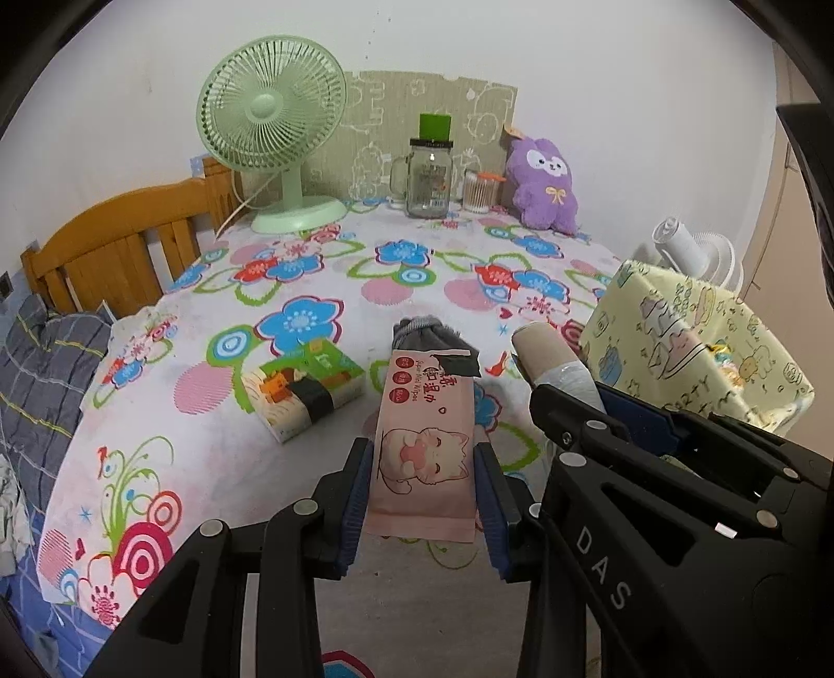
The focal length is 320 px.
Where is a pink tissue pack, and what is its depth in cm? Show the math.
Pixel: (424, 474)
Opposite edges: (375, 439), (472, 446)
Size in pixels = √((472 - 375)² + (446 - 439)²) = 97 px
Real size ≈ 3.8 cm
Distance from the camera = focal length × real size / size in pixels = 320 × 3.8 / 97 = 12.5 cm
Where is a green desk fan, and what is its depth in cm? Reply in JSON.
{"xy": [276, 113], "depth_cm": 28.8}
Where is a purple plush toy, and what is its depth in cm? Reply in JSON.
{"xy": [546, 201], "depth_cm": 49.7}
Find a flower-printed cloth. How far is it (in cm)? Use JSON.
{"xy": [169, 448], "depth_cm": 17.0}
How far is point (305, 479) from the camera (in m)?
0.171
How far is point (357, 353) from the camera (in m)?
0.252
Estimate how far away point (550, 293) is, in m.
0.347
